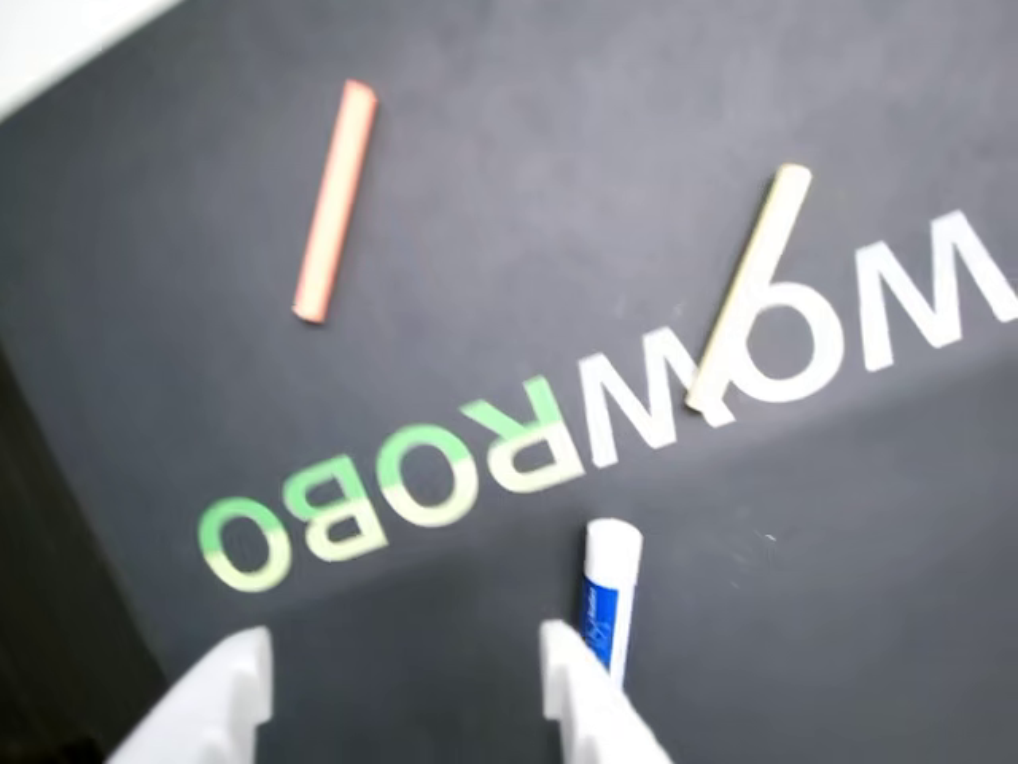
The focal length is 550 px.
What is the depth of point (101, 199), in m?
0.21
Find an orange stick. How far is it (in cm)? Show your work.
Location: (352, 134)
Opposite edges: (307, 321), (362, 85)
Apparent size = sqrt((362 - 307)**2 + (321 - 85)**2) = 242 px
Actual size ~ 8.1 cm
Distance = focal length * actual size / apparent size = 550 * 8.1 / 242 = 18.4 cm
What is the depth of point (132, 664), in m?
0.24
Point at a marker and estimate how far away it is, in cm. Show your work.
Location: (613, 540)
Opposite edges: (582, 599), (631, 603)
Apparent size = sqrt((631 - 582)**2 + (603 - 599)**2) = 49 px
Actual size ~ 1.7 cm
Distance = focal length * actual size / apparent size = 550 * 1.7 / 49 = 19.1 cm
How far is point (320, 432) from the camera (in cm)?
21.5
